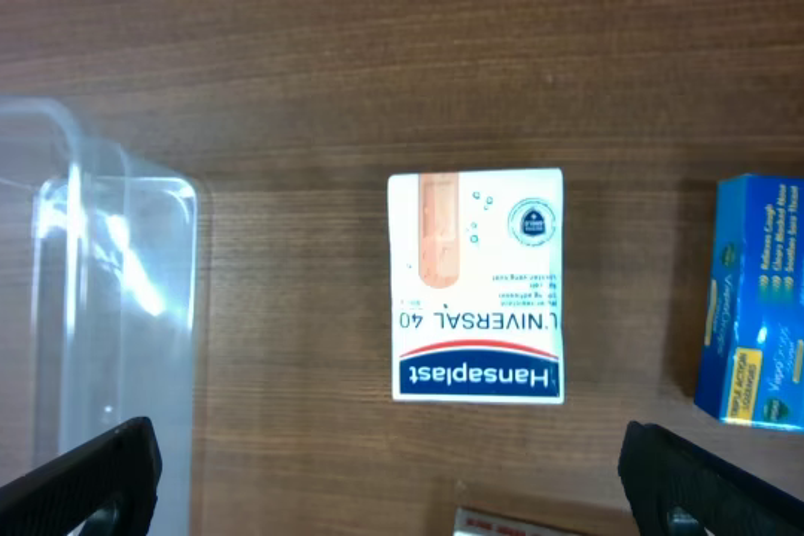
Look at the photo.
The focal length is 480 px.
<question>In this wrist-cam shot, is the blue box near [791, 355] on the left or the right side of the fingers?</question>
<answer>right</answer>
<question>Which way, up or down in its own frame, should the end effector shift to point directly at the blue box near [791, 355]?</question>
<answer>down</answer>
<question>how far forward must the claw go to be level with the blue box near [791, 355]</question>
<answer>110 mm</answer>
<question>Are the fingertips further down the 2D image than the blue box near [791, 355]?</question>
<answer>yes</answer>
